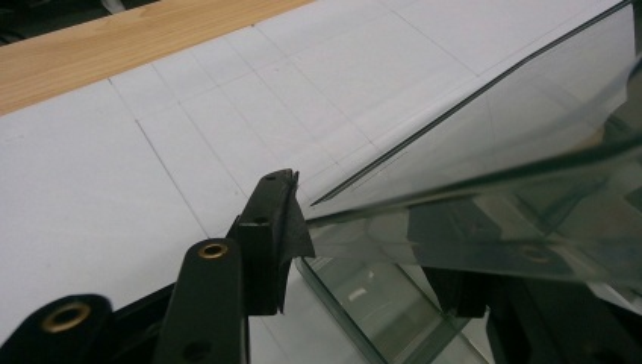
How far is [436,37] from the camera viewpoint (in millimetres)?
371

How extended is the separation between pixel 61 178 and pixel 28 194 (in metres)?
0.019

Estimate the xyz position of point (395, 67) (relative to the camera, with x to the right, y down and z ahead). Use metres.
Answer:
(0.077, -0.119, 0.340)

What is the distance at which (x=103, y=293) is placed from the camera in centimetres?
16.2

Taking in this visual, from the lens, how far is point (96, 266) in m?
0.169

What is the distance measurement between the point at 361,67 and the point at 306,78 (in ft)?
0.193

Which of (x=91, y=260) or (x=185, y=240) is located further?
(x=185, y=240)

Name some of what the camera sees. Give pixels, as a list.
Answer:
- box lid (492,175)

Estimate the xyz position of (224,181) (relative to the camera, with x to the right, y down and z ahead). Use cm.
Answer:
(-7.5, -0.1, 25.4)

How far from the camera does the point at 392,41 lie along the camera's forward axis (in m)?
0.360

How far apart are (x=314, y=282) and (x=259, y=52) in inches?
9.21

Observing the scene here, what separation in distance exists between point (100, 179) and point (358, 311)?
184 millimetres

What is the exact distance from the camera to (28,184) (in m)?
0.182

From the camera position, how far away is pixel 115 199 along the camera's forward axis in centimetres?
20.1

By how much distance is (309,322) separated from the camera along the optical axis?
202 mm

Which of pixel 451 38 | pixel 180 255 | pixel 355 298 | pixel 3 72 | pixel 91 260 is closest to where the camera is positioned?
pixel 91 260

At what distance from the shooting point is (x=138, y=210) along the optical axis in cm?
20.4

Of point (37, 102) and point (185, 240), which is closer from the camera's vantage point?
point (185, 240)
